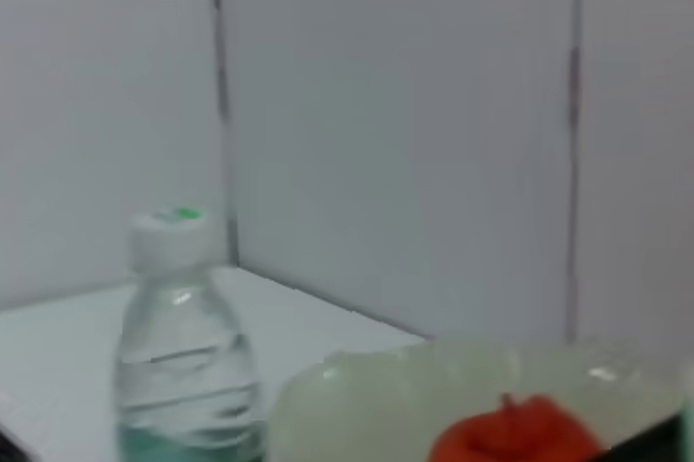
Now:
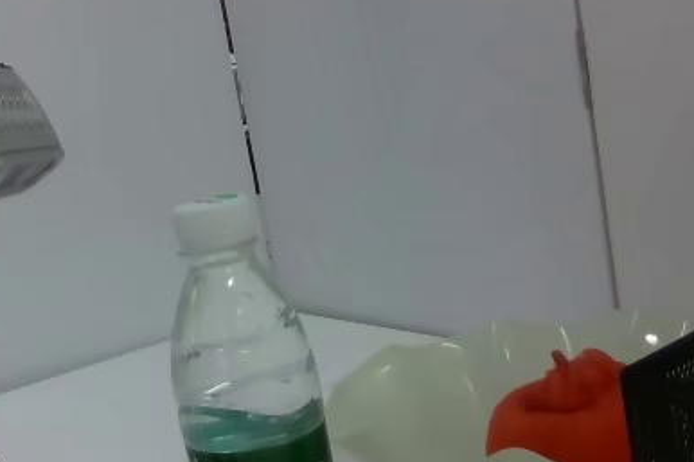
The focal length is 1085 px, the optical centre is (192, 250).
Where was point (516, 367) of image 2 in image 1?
[464, 394]
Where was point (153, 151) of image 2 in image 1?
[126, 93]
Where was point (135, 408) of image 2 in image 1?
[76, 363]
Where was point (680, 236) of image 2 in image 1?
[644, 274]
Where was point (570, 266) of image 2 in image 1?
[530, 282]
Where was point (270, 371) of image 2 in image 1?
[214, 400]
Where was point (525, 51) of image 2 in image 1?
[519, 58]
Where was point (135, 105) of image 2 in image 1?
[113, 42]
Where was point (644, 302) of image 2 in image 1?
[598, 332]
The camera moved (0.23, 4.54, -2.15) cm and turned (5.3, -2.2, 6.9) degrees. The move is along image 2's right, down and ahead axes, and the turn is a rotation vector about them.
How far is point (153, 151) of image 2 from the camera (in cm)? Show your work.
Match in image 1: (126, 93)
Lens distortion: small
Without the rotation = (126, 93) rotated by (-5.3, 2.2, -6.9) degrees = (156, 201)
Shift in y = 201 − 151 = 50 px
Pixels from centre = 201 − 250 = -49 px
Depth = (focal length × move down − pixels from centre × move ahead) ÷ shift = (1085 × 4.54 − (-49) × (-2.15)) ÷ 50 = (4925.9 − 105.35) ÷ 50 = 4820.55 ÷ 50 = 96.4 cm
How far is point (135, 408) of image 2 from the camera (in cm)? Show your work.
Match in image 1: (76, 363)
Lens distortion: small
Without the rotation = (76, 363) rotated by (-5.3, 2.2, -6.9) degrees = (137, 476)
Shift in y = 476 − 408 = 68 px
Pixels from centre = 476 − 250 = 226 px
Depth = (focal length × move down − pixels from centre × move ahead) ÷ shift = (1085 × 4.54 − 226 × (-2.15)) ÷ 68 = (4925.9 − (-485.9)) ÷ 68 = 5411.8 ÷ 68 = 79.6 cm
